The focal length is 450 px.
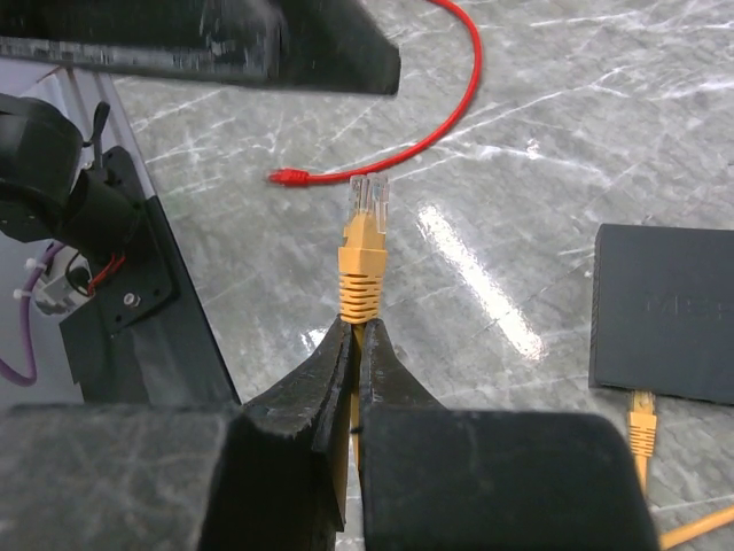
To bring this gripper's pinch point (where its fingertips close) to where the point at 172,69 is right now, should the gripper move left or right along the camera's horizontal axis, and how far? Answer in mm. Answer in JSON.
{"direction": "left", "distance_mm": 39}

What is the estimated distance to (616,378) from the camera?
0.816ft

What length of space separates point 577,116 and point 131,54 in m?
0.33

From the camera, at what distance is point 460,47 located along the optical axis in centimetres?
39.7

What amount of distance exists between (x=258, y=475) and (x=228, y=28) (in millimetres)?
85

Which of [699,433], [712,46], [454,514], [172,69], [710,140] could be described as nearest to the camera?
[454,514]

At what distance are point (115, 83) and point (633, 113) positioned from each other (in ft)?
1.76

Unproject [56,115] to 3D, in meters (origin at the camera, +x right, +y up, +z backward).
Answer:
(-0.234, 0.116, -0.328)

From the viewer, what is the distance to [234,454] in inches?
1.41

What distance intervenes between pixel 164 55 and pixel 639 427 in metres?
0.28

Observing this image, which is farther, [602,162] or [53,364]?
[53,364]

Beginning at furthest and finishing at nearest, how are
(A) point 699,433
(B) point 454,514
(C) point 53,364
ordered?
(C) point 53,364, (A) point 699,433, (B) point 454,514

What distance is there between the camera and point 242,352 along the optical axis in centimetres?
34.8

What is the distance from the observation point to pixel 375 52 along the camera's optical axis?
0.13 m

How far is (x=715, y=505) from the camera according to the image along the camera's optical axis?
238 millimetres

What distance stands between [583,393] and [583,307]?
2.16 inches

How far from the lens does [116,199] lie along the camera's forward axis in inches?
15.41

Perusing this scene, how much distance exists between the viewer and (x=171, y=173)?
1.445 ft

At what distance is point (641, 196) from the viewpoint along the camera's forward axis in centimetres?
30.7

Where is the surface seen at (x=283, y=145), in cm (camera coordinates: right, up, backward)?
(-8.4, 11.7, -41.2)

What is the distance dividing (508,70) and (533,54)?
0.03 m

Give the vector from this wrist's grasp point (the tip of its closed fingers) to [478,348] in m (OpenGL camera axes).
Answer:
(0.074, -0.032, -0.151)

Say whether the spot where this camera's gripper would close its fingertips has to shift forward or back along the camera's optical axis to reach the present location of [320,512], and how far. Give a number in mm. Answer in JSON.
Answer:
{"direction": "back", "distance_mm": 81}

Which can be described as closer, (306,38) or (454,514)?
(454,514)

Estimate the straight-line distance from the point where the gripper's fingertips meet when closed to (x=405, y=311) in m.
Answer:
0.18

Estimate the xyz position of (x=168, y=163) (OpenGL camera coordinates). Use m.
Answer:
(-0.207, 0.109, -0.447)

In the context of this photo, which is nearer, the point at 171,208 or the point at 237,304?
the point at 237,304
